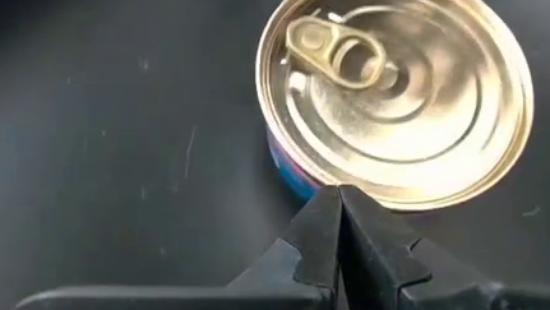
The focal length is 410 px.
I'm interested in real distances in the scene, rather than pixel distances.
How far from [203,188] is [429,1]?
10.0cm

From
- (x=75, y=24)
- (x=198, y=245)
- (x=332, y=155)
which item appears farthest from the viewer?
(x=75, y=24)

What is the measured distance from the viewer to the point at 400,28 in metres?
0.12

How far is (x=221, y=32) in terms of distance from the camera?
0.578ft

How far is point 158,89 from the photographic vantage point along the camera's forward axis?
167 mm

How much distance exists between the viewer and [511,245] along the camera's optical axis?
0.15 metres

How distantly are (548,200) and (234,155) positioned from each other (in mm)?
122

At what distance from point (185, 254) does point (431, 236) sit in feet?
0.29

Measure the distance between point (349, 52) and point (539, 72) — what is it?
4.24 inches

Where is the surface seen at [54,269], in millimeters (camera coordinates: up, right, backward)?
(-38, -73, -144)

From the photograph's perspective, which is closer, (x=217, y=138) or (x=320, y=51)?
(x=320, y=51)

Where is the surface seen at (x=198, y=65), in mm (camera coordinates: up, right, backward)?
(37, -31, -171)

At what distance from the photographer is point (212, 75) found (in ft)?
0.56

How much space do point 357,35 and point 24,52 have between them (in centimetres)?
13.6

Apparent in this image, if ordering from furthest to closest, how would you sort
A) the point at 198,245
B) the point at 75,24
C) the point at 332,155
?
the point at 75,24
the point at 198,245
the point at 332,155

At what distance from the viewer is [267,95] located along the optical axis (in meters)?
0.12

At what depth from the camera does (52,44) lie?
0.17 m

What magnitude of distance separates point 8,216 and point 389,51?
0.459 feet

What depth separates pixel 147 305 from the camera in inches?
1.42

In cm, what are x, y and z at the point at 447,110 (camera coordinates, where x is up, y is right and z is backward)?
(1.3, 5.0, -11.7)

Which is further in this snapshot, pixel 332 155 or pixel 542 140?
pixel 542 140

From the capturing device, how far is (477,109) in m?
0.12

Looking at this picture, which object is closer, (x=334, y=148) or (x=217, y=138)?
(x=334, y=148)
